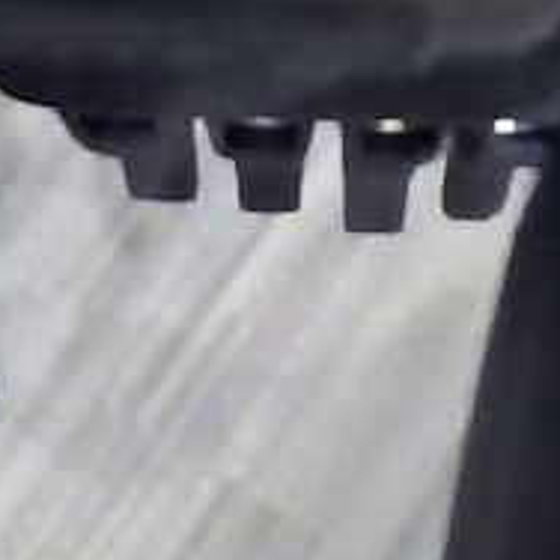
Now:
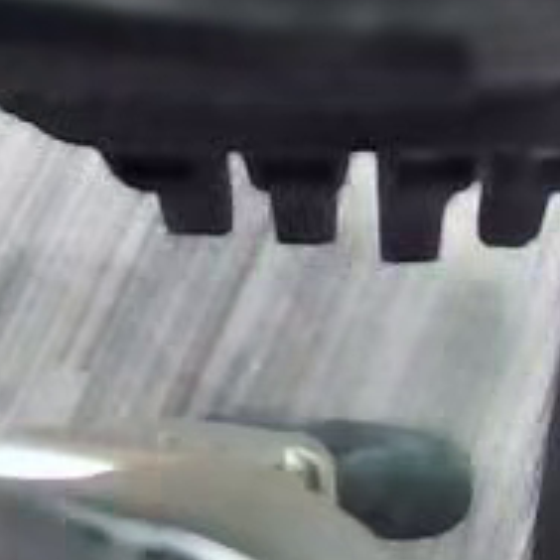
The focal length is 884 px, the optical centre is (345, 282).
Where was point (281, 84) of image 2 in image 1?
on the gripper
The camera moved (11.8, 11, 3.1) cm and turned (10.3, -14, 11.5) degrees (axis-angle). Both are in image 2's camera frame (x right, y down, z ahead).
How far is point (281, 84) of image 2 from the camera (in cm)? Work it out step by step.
Same point in image 1: it moves with the camera, so can't triangulate
Depth: about 6.5 cm
